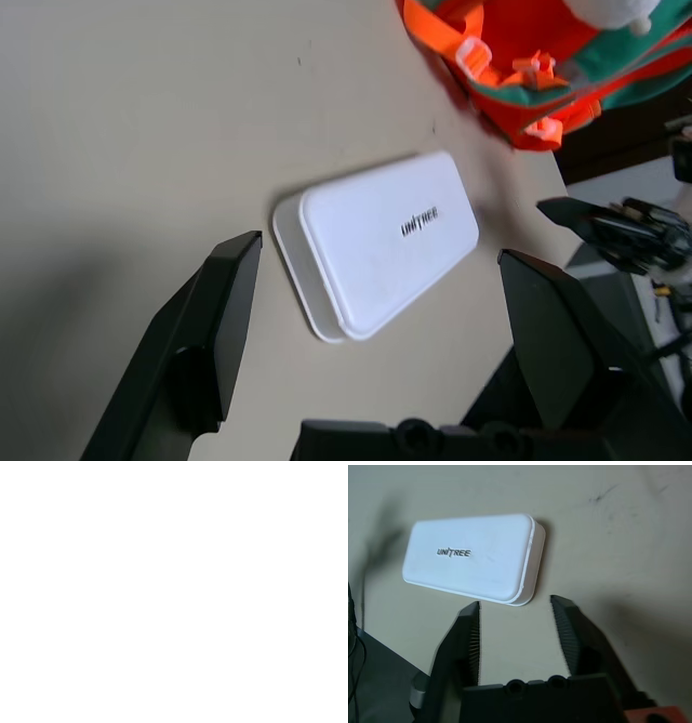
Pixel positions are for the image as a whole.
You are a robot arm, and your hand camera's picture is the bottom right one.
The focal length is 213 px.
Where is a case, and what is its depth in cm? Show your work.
Pixel: (474, 559)
Edges: (465, 596), (481, 516)
Span in pixels = √((481 − 465)² + (596 − 516)²) = 82 px
Actual span ≈ 9.8 cm
Depth = focal length × actual span / span in pixels = 213 × 9.8 / 82 = 25.5 cm
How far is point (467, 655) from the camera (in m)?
0.083
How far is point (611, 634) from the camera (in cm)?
17.9
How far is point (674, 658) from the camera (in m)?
0.154
